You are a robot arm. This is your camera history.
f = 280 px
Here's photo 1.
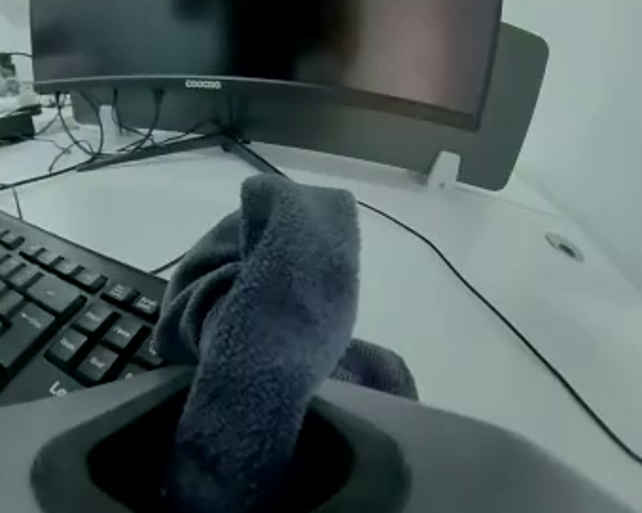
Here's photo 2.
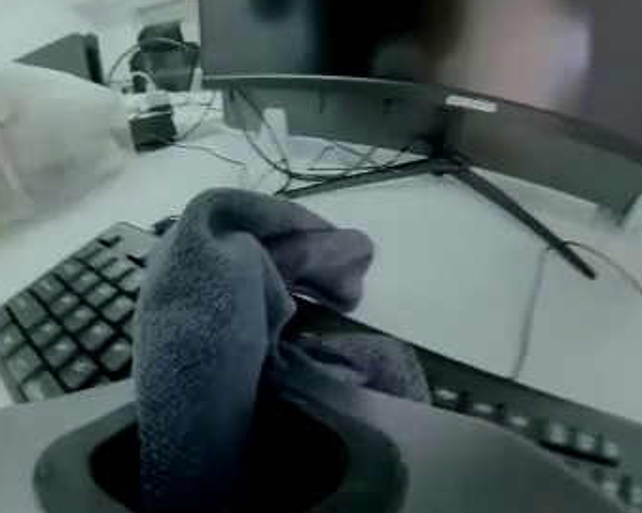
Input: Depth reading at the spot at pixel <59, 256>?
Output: Around 17.1 cm
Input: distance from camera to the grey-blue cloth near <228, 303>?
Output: Around 7.2 cm
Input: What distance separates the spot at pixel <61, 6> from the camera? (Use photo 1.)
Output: Around 17.8 cm
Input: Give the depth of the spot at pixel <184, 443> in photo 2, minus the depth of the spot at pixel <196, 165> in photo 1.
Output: -25.2 cm
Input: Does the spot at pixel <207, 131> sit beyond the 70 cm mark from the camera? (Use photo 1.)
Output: No
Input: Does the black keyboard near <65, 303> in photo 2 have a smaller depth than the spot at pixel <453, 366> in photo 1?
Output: Yes
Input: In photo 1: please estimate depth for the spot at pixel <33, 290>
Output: Around 10.1 cm
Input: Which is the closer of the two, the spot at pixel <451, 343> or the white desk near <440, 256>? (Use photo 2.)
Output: The spot at pixel <451, 343>
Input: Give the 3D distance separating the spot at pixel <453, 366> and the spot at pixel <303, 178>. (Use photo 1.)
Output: Around 24.6 cm
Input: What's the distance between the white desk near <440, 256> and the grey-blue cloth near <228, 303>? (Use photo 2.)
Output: Around 20.2 cm
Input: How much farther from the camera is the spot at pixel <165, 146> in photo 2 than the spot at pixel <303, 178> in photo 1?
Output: 6.4 cm
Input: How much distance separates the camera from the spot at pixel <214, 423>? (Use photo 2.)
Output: Around 6.7 cm
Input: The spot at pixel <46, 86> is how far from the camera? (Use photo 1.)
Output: Around 23.9 cm
